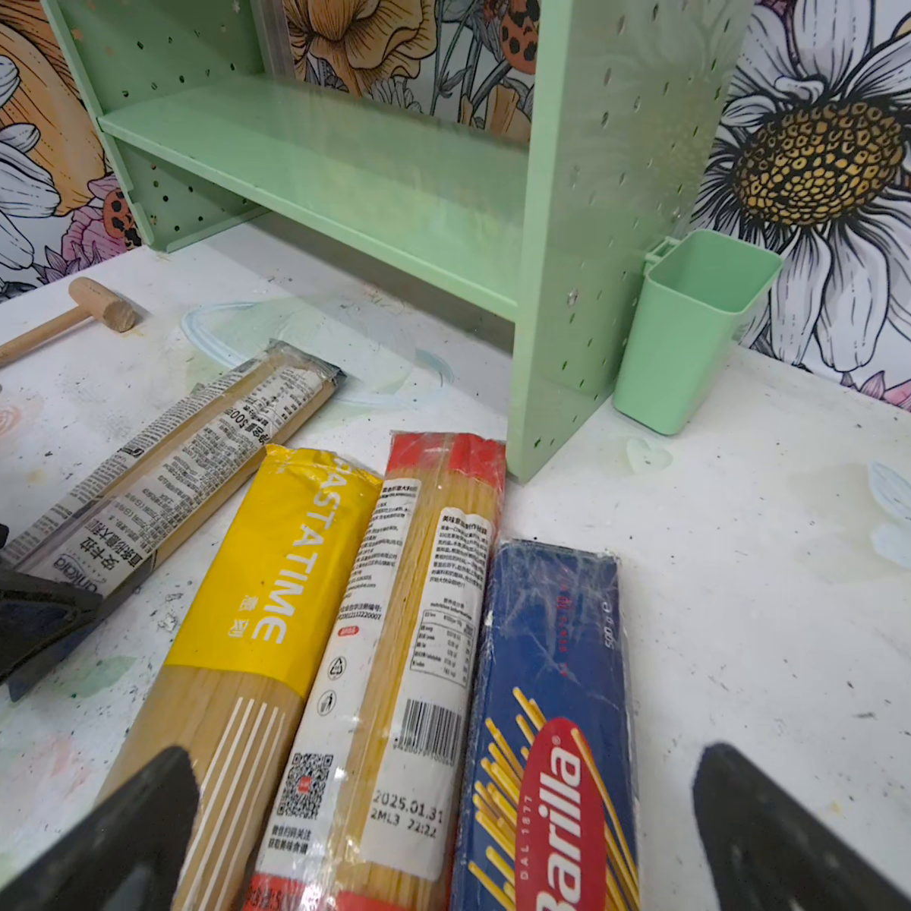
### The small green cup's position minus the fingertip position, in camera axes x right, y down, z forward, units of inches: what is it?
(7.3, -7.4, 10.5)

